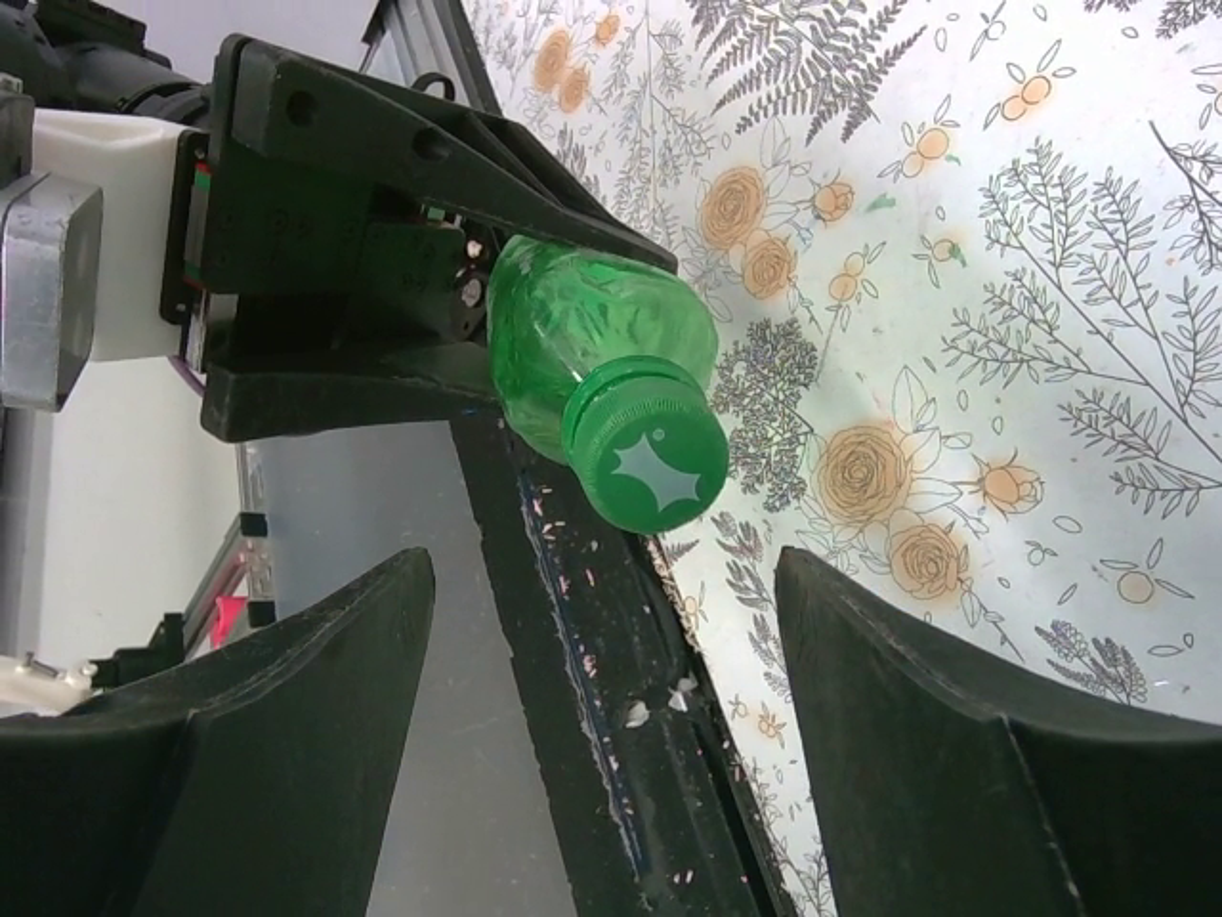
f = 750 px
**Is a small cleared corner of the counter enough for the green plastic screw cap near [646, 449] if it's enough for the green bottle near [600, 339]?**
yes

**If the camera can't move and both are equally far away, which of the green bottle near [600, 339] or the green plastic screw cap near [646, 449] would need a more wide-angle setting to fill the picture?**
the green bottle

